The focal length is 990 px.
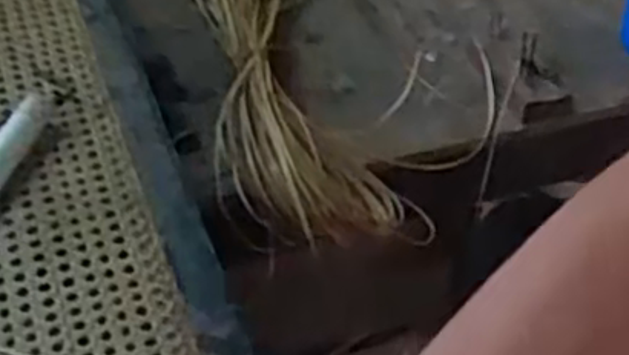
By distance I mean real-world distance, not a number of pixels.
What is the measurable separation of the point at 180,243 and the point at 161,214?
0.032m

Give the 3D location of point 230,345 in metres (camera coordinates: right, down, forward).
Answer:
(-0.051, 0.104, 0.623)

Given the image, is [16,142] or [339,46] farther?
[339,46]

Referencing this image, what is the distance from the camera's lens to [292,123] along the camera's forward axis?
2.867 feet

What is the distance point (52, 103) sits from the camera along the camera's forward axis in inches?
30.42

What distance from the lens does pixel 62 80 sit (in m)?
0.801

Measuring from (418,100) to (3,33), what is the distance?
0.360m

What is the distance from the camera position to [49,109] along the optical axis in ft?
2.509

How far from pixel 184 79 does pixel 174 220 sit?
0.303 meters

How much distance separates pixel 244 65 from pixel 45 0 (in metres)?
0.177

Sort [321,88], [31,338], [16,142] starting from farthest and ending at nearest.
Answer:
[321,88]
[16,142]
[31,338]

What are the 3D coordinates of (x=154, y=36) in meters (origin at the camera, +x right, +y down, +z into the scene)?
(-0.154, -0.138, 1.006)

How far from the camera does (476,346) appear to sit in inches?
12.86

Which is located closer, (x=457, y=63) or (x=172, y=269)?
(x=172, y=269)

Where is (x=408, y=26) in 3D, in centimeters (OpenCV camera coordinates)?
(10.2, -16.2, 106.4)

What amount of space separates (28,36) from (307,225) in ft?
0.889

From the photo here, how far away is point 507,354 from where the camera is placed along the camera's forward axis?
12.61 inches

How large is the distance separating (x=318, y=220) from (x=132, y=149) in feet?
0.499

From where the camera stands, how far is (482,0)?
1.103 meters

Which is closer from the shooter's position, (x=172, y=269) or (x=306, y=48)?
(x=172, y=269)

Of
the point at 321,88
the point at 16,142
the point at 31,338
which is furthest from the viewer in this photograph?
the point at 321,88

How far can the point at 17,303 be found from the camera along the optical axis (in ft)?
2.116

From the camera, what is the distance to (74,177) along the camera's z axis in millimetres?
723
